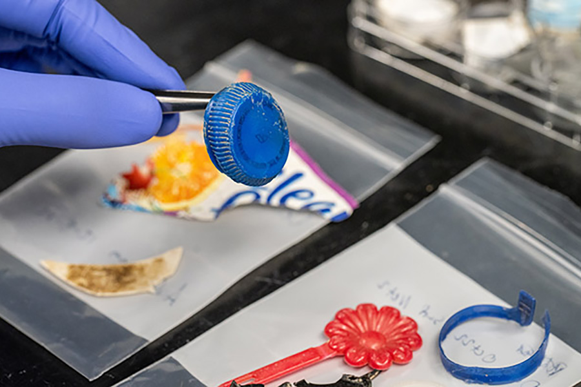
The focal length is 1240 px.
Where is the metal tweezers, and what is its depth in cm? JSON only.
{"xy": [182, 100], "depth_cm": 37.9}
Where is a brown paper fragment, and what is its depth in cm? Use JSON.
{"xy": [118, 274], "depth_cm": 41.5}
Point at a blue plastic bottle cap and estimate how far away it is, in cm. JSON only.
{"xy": [246, 134], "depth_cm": 35.9}
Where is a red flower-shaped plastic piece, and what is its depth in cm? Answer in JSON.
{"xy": [374, 336], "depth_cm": 38.2}
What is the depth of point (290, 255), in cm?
42.0
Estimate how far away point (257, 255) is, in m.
0.420
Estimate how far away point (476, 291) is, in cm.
39.8
